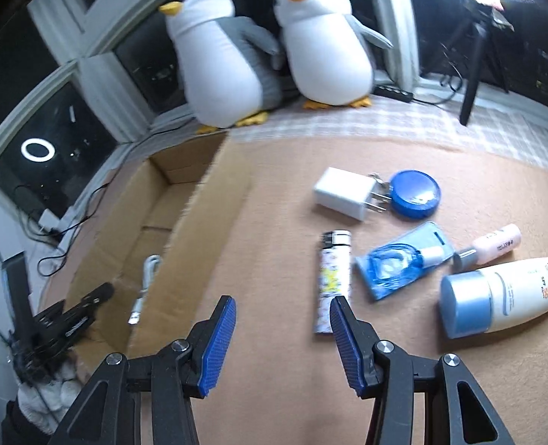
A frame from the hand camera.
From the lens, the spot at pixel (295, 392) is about 0.13 m away.
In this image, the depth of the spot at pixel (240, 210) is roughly 0.25 m.
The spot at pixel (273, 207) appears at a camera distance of 0.24 m.
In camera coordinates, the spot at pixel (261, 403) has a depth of 0.13 m.
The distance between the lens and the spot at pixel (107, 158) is 0.58 m.
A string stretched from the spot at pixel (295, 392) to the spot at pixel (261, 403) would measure 0.03 m.
